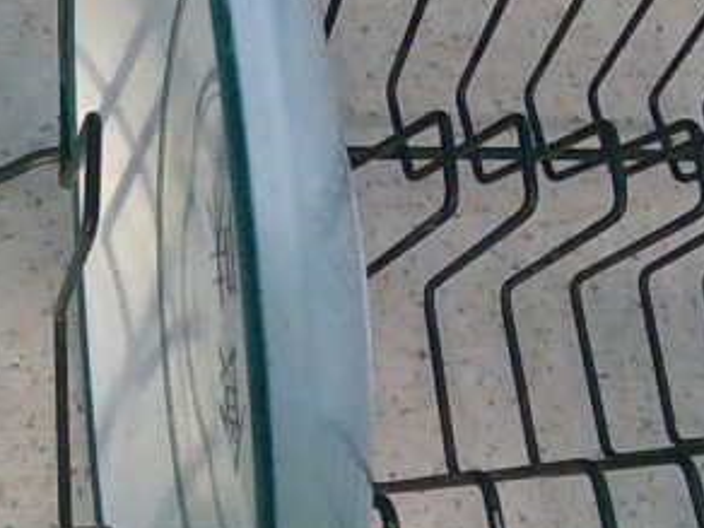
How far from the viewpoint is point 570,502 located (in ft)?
0.971

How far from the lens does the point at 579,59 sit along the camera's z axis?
35.7 centimetres

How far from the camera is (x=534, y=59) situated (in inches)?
13.72

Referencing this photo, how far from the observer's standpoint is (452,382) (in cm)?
29.3

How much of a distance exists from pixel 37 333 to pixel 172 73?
0.120 metres

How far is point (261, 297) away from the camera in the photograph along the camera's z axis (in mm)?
66

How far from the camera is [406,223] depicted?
30.4cm

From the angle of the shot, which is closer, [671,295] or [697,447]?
[697,447]

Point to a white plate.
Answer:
(196, 278)

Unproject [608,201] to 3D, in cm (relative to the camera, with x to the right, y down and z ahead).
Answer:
(9.0, -2.2, 34.0)

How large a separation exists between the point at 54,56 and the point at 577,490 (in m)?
0.208

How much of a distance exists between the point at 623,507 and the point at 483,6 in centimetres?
18.1

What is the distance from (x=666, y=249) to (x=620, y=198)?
0.044 meters

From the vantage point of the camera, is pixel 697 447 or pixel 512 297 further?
pixel 512 297

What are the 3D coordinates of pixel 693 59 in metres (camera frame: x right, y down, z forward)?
(0.134, -0.081, 0.380)

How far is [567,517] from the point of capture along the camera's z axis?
0.294m

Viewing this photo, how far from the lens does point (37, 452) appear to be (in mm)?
241

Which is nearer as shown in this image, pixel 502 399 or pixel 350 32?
pixel 502 399
